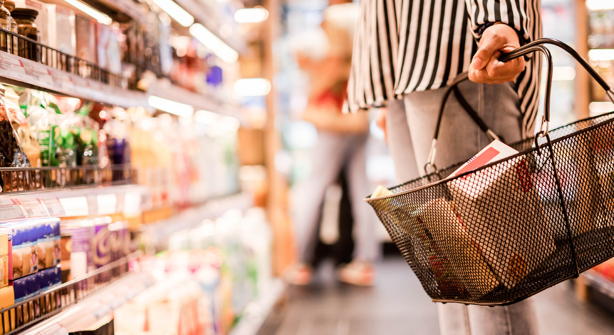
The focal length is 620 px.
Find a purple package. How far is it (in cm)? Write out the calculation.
Location: (102, 246)
Endpoints: (101, 217), (102, 281)
Size in the image = √((102 − 101)² + (281 − 217)²) = 64 px
True size ≈ 15.2 cm
Depth = focal length × true size ÷ size in the image = 620 × 15.2 ÷ 64 = 147.2 cm
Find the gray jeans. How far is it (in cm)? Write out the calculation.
Location: (325, 178)
Endpoints: (306, 262), (337, 133)
Size in the image = √((337 − 306)² + (262 − 133)²) = 133 px
True size ≈ 79.2 cm
Depth = focal length × true size ÷ size in the image = 620 × 79.2 ÷ 133 = 369.2 cm
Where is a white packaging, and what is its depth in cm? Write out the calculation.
Location: (503, 213)
Endpoints: (480, 152), (525, 276)
Size in the image = √((525 − 480)² + (276 − 152)²) = 132 px
True size ≈ 23.9 cm
Depth = focal length × true size ÷ size in the image = 620 × 23.9 ÷ 132 = 112.3 cm
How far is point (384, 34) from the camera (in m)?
1.51
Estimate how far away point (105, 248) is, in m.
1.51
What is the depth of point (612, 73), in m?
2.82
